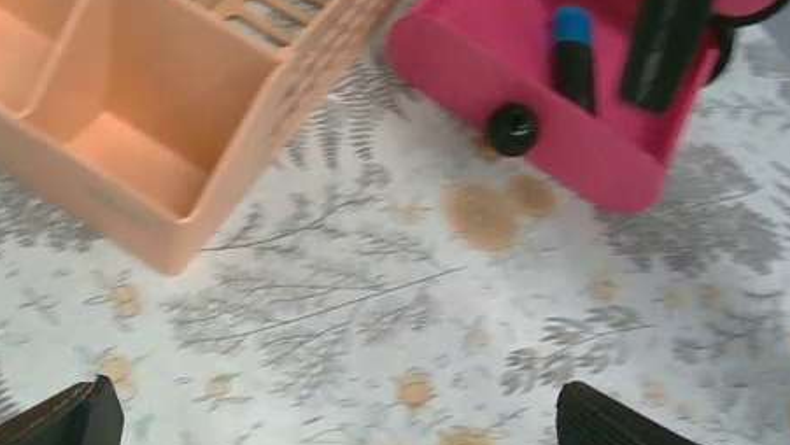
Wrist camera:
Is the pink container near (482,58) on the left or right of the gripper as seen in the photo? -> Right.
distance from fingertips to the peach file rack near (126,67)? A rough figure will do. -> Approx. 0.25 meters.
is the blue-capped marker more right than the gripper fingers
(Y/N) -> Y.
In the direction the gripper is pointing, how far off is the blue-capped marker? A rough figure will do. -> Approx. 0.37 meters.
